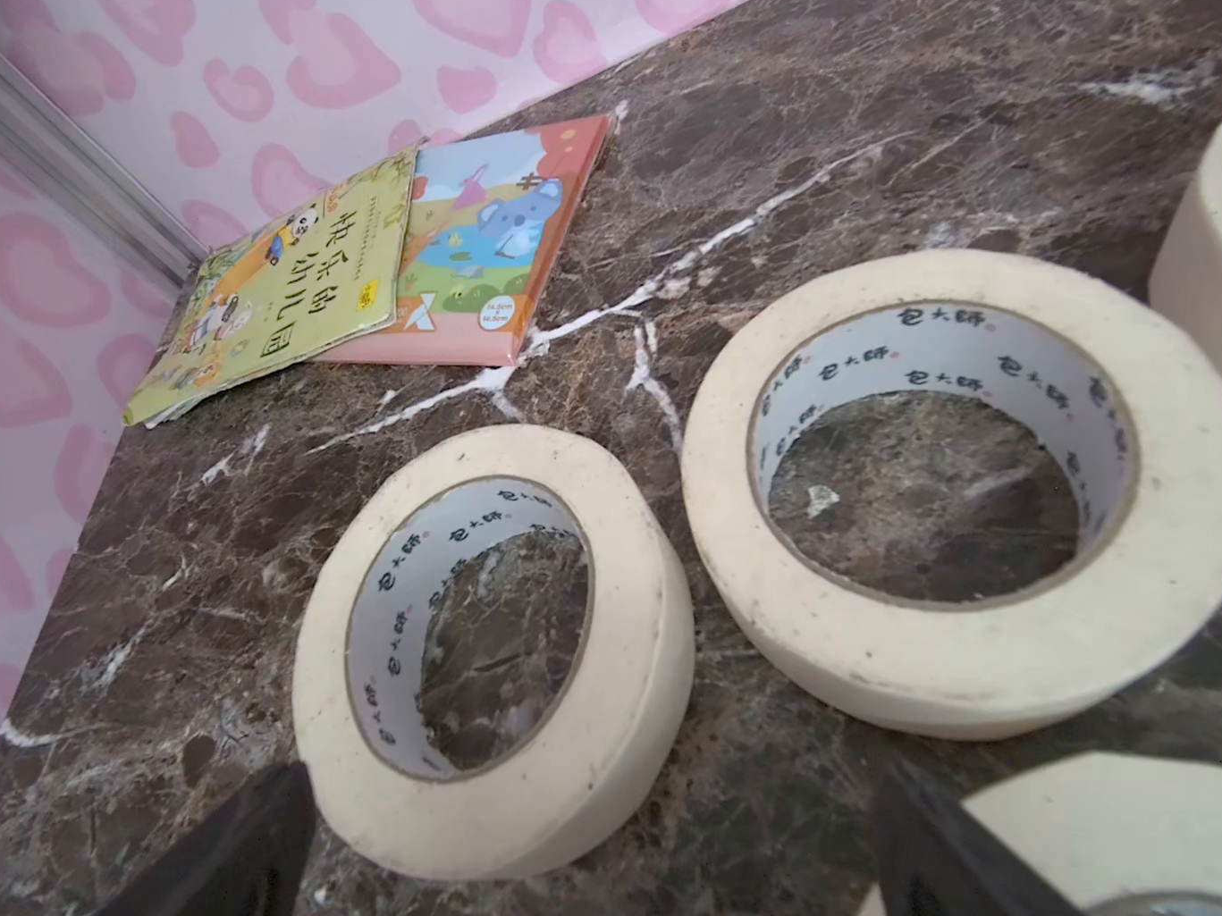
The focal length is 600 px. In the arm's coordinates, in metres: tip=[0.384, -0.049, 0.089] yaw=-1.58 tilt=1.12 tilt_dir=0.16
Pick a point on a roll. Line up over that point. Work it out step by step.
Roll: pixel (513, 818)
Going straight down, the gripper lands at: (687, 840)
Offset right in the image ~ -0.032 m
Offset up in the image ~ 0.003 m
Image right, in the arm's axes = (cos(yaw), sin(yaw)) = (cos(-1.58), sin(-1.58)) = (-0.009, -1.000)
Image up, in the arm's axes = (-sin(yaw), cos(yaw)) = (1.000, -0.009)
Move = offset right * image right + offset up * image up = -0.032 * (-0.009, -1.000) + 0.003 * (1.000, -0.009) = (0.003, 0.032) m
Goal = tip + move = (0.384, -0.049) + (0.003, 0.032) = (0.387, -0.017) m
Length of the move = sqrt(0.003**2 + 0.032**2) = 0.032 m
Lined up already (within 0.02 m)? 0.032 >= 0.02, so no
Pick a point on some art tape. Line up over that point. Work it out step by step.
Art tape: pixel (1205, 840)
Going straight down, the gripper lands at: (687, 840)
Offset right in the image ~ 0.092 m
Offset up in the image ~ -0.006 m
Image right, in the arm's axes = (cos(yaw), sin(yaw)) = (cos(-1.58), sin(-1.58)) = (-0.009, -1.000)
Image up, in the arm's axes = (-sin(yaw), cos(yaw)) = (1.000, -0.009)
Move = offset right * image right + offset up * image up = 0.092 * (-0.009, -1.000) + (-0.006) * (1.000, -0.009) = (-0.007, -0.092) m
Goal = tip + move = (0.384, -0.049) + (-0.007, -0.092) = (0.377, -0.141) m
Length of the move = sqrt((-0.007)**2 + (-0.092)**2) = 0.092 m
Lined up already (within 0.02 m)? 0.092 >= 0.02, so no
